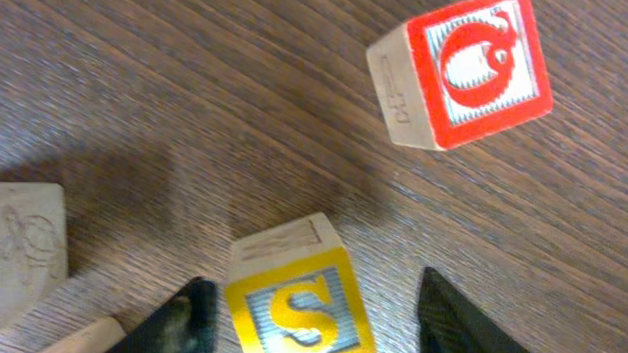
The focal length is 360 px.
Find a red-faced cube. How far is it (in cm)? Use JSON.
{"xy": [456, 64], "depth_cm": 8.2}
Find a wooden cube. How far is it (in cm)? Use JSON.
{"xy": [9, 233], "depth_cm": 8.3}
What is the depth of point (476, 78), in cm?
8.2
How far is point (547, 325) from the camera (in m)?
0.129
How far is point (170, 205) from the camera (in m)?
0.110
